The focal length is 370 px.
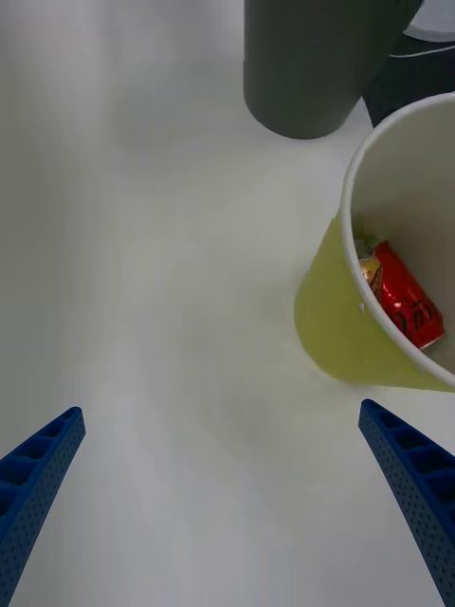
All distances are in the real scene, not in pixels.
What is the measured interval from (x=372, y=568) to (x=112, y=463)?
0.286 meters

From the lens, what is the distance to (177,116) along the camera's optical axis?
50.5 centimetres

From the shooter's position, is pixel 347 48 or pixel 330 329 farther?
pixel 347 48

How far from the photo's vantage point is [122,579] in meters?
0.358

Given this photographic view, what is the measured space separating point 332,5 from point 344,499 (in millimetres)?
470

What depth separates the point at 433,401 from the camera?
0.420 m

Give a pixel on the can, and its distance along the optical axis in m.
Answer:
(403,296), 0.384 m

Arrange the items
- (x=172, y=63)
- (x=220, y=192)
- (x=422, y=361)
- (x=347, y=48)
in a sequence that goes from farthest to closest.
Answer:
1. (x=172, y=63)
2. (x=220, y=192)
3. (x=347, y=48)
4. (x=422, y=361)

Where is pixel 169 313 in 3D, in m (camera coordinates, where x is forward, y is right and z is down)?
(0.430, -0.062, 0.008)

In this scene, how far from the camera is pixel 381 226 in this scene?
39.4 cm

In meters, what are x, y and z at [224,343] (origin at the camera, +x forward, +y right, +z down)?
(0.424, 0.001, 0.042)

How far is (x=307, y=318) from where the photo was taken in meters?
0.381

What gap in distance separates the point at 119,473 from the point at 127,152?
1.274ft

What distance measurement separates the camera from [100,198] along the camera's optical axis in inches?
18.22

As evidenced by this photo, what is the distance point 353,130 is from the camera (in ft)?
1.681

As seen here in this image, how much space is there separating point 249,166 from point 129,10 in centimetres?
31.4

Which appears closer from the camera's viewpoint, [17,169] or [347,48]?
[347,48]

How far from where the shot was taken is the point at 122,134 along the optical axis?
0.491 metres
